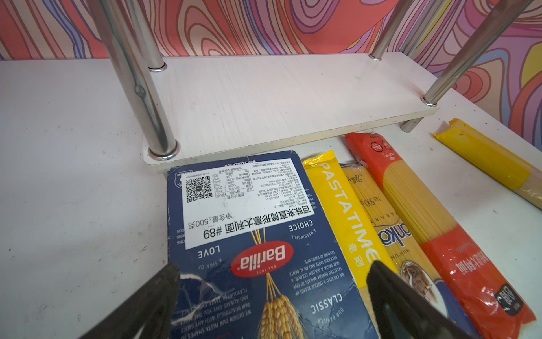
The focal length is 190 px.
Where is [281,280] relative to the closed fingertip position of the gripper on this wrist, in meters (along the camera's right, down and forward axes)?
(0.007, 0.033, 0.052)

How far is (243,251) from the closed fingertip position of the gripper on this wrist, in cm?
6.4

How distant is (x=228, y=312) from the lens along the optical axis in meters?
0.132

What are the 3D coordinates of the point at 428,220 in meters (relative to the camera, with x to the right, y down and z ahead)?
(0.214, 0.070, 0.259)

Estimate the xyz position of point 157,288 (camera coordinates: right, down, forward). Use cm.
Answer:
(-4.8, 4.8, 7.9)

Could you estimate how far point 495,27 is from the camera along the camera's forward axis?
272mm

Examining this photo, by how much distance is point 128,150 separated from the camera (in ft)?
0.903

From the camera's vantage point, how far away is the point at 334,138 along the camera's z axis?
14.20 inches

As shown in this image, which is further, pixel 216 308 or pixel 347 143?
pixel 347 143

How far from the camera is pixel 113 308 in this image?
0.176m

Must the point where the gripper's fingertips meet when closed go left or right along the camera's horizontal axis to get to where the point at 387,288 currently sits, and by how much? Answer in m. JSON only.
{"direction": "right", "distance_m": 0.046}

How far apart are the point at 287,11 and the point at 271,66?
26.2 cm

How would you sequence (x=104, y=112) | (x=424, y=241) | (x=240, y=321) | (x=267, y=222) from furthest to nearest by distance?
(x=104, y=112), (x=424, y=241), (x=267, y=222), (x=240, y=321)

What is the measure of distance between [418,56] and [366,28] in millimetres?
267

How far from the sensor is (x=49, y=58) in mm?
387

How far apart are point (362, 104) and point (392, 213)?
0.570 ft

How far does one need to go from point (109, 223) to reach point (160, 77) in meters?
0.196

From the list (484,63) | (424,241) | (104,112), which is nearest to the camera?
(424,241)

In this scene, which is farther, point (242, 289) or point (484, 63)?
point (484, 63)

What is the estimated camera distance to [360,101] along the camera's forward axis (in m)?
0.329

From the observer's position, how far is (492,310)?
0.666 ft

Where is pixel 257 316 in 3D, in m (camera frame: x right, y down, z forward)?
(-0.011, 0.099, 0.133)

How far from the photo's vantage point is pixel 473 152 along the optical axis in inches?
15.33

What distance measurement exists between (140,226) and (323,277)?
206 mm

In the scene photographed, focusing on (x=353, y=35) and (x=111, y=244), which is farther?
(x=353, y=35)

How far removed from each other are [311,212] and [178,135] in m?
0.170

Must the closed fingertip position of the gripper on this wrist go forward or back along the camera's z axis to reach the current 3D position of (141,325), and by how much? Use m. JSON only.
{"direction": "back", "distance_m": 0.023}
